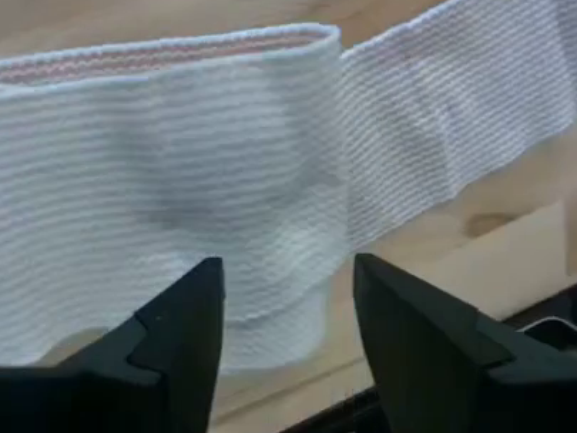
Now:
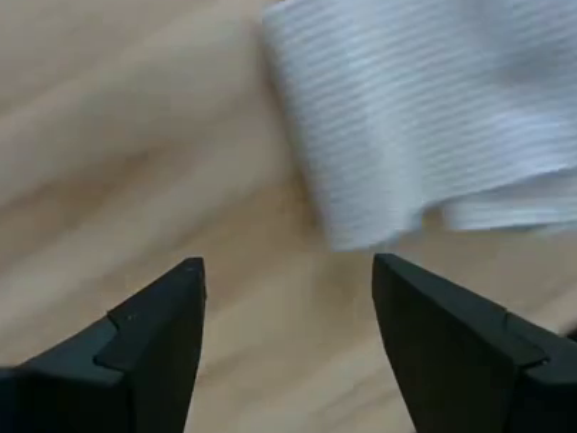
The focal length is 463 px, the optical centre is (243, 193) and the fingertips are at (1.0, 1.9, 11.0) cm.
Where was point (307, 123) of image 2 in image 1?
out of view
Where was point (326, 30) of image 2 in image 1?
out of view
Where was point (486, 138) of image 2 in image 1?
[151, 277]
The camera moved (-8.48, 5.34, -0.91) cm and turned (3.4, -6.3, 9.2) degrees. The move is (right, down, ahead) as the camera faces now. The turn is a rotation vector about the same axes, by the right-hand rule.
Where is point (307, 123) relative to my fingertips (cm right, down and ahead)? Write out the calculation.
In image 1: out of view, so can't triangulate
Depth by eye: about 14.9 cm
Right of the camera = (x - centre x) * depth / focal length = (307 - 243) * 14.9 / 463 = 2.1 cm
Down from the camera = (y - centre y) * depth / focal length = (123 - 193) * 14.9 / 463 = -2.3 cm
From the fingertips = (right, down, depth) - fingertips = (2.1, -2.3, 14.9) - (1.0, 1.9, 11.0) = (1.1, -4.2, 3.9) cm
Between the fingers? no
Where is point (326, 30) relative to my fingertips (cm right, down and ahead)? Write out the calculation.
In image 1: out of view, so can't triangulate
Depth by eye: about 14.2 cm
Right of the camera = (x - centre x) * depth / focal length = (326 - 243) * 14.2 / 463 = 2.5 cm
Down from the camera = (y - centre y) * depth / focal length = (30 - 193) * 14.2 / 463 = -5.0 cm
From the fingertips = (right, down, depth) - fingertips = (2.5, -5.0, 14.2) - (1.0, 1.9, 11.0) = (1.5, -6.9, 3.2) cm
Between the fingers? no
